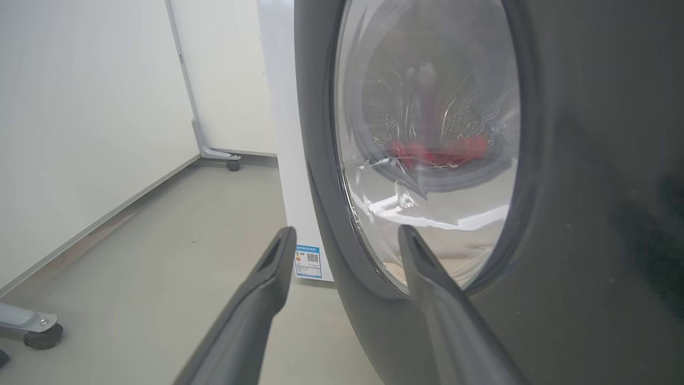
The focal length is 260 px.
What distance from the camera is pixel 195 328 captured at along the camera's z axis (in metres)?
0.48

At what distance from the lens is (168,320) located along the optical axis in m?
0.48

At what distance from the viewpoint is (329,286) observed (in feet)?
2.02

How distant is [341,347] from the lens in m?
0.51

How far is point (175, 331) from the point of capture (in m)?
0.47

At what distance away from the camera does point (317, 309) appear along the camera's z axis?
569mm

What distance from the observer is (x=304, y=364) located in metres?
0.48

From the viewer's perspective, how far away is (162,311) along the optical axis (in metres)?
0.49

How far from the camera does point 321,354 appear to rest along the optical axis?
1.627 ft
